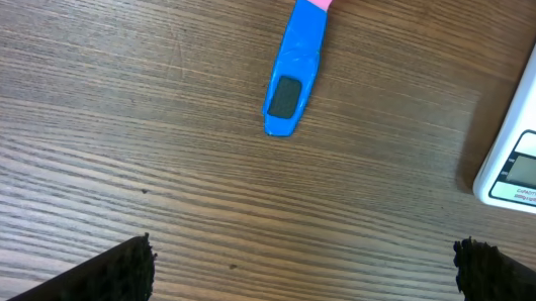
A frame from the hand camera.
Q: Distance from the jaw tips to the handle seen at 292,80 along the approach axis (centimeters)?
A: 11.4
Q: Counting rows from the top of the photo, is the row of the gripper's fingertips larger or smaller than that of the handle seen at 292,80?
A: Larger
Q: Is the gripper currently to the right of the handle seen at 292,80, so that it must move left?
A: Yes
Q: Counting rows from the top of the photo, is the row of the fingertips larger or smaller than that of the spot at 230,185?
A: Larger
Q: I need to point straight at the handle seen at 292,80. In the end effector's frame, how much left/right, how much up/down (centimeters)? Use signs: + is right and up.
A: -1.1, 2.1
